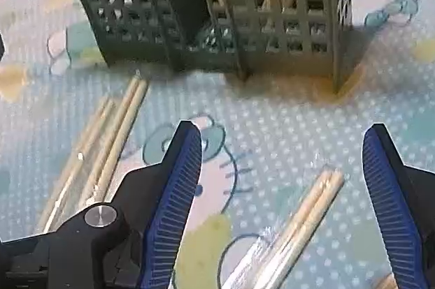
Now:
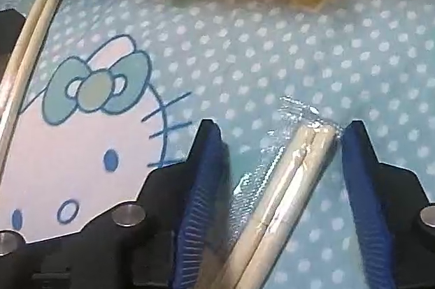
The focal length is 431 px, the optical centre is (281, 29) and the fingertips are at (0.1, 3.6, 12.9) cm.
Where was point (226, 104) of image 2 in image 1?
[275, 159]
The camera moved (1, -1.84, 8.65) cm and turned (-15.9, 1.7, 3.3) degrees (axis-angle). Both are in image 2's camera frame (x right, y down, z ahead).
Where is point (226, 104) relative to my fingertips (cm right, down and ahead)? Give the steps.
Match in image 1: (275, 159)
Lens distortion: small
Corrected for the turn = (275, 159) rotated by (15.9, -1.7, -3.3) degrees = (266, 36)
Parallax in y = 36 − 104 = -68 px
Pixels from centre = 36 − 29 = 7 px
Depth = (focal length × move down − pixels from centre × move ahead) ÷ parallax = (431 × (-1.84) − 7 × 8.65) ÷ (-68) = (-793.04 − 60.55) ÷ (-68) = -853.59 ÷ (-68) = 12.6 cm
Right of the camera = (x − centre x) × depth ÷ focal length = (226 − 281) × 12.6 ÷ 431 = -1.6 cm
Down from the camera = (y − centre y) × depth ÷ focal length = (104 − 29) × 12.6 ÷ 431 = 2.2 cm
From the fingertips = (right, down, depth) − fingertips = (-1.6, 2.2, 12.6) − (0.1, 3.6, 12.9) = (-1.7, -1.4, -0.3) cm
Between the fingers? maybe
